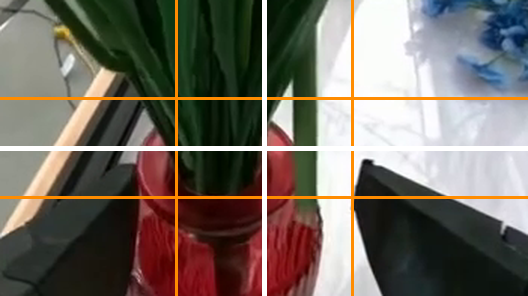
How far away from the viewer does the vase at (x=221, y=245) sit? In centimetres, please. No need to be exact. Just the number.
10
